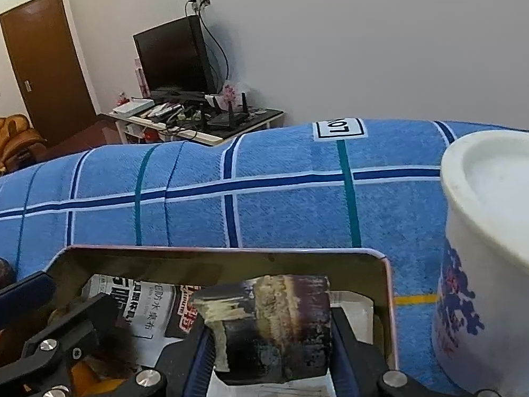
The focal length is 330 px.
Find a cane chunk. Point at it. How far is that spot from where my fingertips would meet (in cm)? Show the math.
Where the fingertips would meet: at (270, 321), depth: about 12.9 cm
Cane chunk: at (273, 325), depth: about 9.6 cm
Ahead = object depth - fingertip depth = 9.6 - 12.9 = -3.3 cm
Right of the fingertips: about 0.1 cm
Down from the fingertips: about -0.8 cm
Distance = sqrt(ahead^2 + right^2 + down^2) = sqrt((-3.3)^2 + 0.1^2 + (-0.8)^2) = 3.4 cm
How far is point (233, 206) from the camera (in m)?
0.211
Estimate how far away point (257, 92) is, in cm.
151.6
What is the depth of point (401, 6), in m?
0.788
